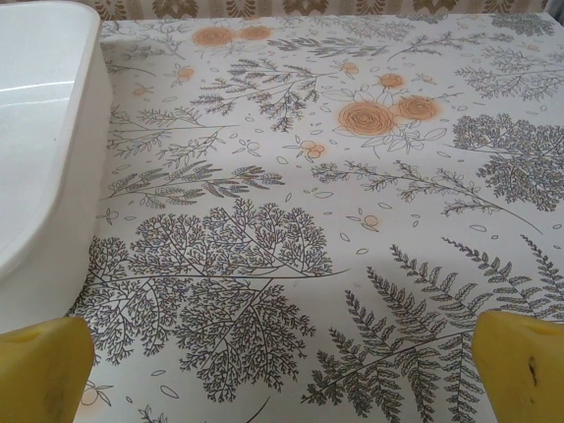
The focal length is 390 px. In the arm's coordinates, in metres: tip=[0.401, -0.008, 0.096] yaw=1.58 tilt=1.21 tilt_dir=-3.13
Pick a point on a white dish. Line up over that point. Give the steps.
White dish: pixel (20, 148)
Where the gripper would land: (286, 418)
Gap right in the picture ≈ -0.177 m
Gap up in the picture ≈ 0.163 m
Picture right, in the arm's axes = (cos(yaw), sin(yaw)) = (cos(1.58), sin(1.58)) = (-0.009, 1.000)
Picture up, in the arm's axes = (-sin(yaw), cos(yaw)) = (-1.000, -0.009)
Move = gap right × picture right + gap up × picture up = -0.177 × (-0.009, 1.000) + 0.163 × (-1.000, -0.009) = (-0.161, -0.178) m
Goal = tip + move = (0.401, -0.008) + (-0.161, -0.178) = (0.240, -0.186) m
Length of the move = √((-0.161)² + (-0.178)²) = 0.240 m
Lined up to begin with (within 0.02 m)? 0.240 ≥ 0.02, so no
